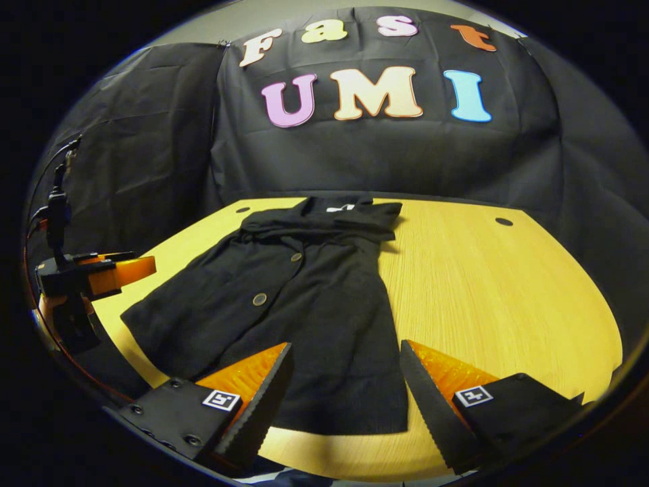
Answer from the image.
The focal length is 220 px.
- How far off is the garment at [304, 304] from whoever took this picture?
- Approximately 27 cm
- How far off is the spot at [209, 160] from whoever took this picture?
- Approximately 114 cm
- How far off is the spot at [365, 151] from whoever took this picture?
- Approximately 85 cm
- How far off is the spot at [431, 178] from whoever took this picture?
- Approximately 80 cm
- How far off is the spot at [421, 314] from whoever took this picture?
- Approximately 23 cm
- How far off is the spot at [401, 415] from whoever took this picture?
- Approximately 12 cm
